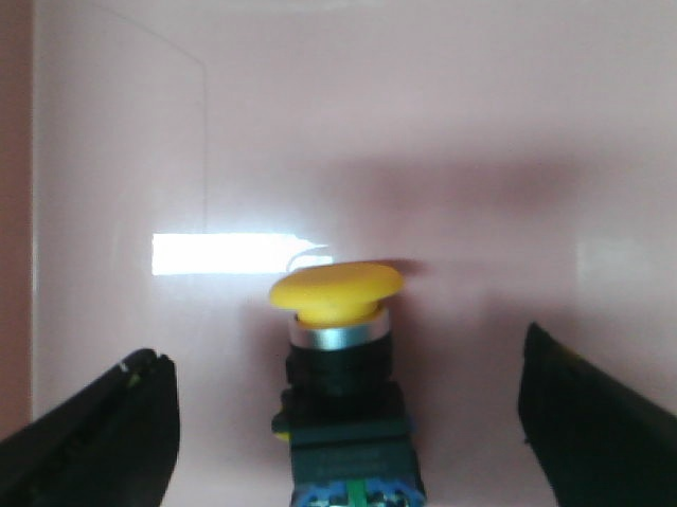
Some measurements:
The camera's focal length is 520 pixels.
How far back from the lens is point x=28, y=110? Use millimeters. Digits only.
170
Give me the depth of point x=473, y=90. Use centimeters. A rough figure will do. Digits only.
17
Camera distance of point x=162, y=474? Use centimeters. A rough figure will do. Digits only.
11
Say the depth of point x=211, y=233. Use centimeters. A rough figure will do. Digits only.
17
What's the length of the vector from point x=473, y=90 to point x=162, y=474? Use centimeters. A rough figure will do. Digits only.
14
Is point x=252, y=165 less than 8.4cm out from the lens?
No.
